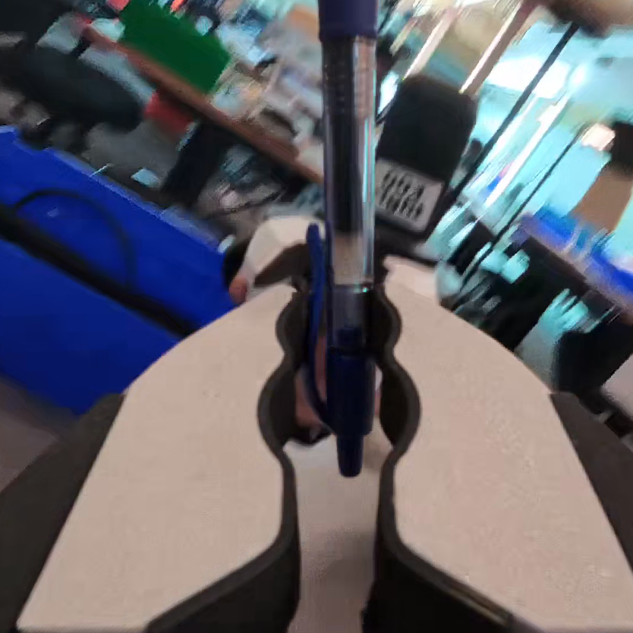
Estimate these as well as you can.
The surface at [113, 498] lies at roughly 77 millimeters from the camera.
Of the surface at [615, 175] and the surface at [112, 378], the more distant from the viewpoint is the surface at [615, 175].
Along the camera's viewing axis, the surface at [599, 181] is 2574 millimeters out.
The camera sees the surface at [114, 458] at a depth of 83 millimeters.
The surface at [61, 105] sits 2057 millimeters from the camera.
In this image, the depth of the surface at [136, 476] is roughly 80 millimeters.
